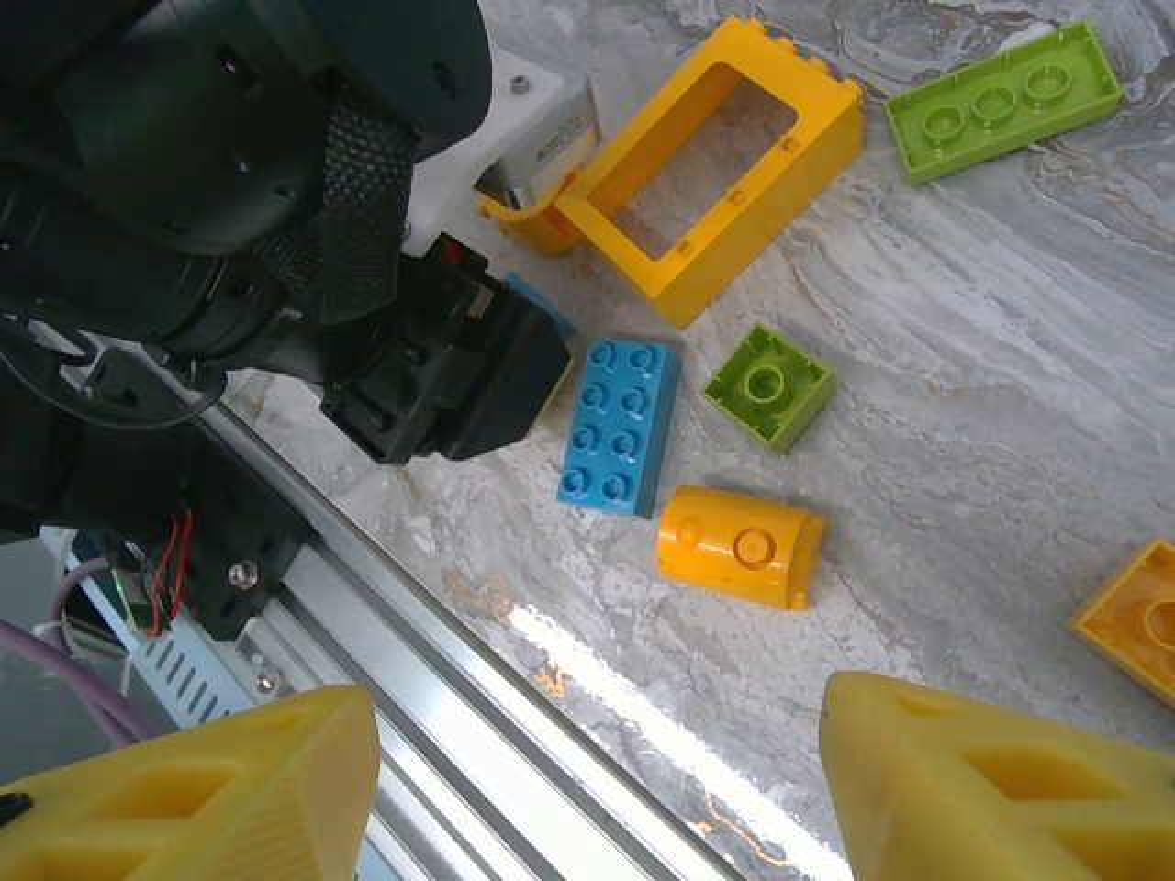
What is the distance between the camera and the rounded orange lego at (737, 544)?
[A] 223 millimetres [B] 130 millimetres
A
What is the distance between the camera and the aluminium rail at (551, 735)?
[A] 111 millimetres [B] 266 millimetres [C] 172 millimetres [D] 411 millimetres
B
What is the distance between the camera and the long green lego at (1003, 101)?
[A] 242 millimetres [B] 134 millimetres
A
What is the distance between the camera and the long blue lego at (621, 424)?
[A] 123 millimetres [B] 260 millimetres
B
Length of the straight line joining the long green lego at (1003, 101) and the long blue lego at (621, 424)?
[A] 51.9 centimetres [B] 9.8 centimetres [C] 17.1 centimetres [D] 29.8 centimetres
C
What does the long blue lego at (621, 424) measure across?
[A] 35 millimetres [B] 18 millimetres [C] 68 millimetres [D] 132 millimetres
A
